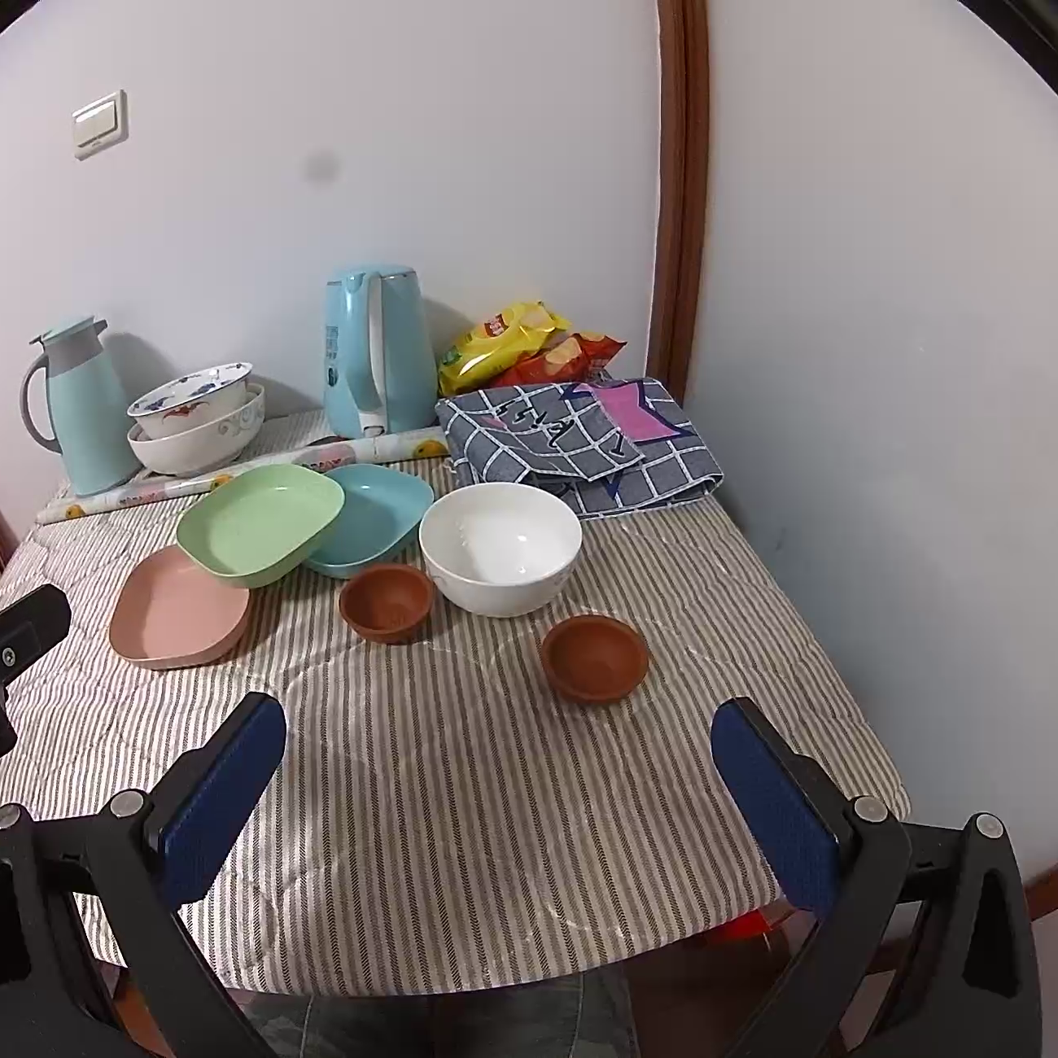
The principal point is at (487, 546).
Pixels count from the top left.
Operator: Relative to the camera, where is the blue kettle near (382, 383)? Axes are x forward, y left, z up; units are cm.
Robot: [53.6, 13.2, 19.4]
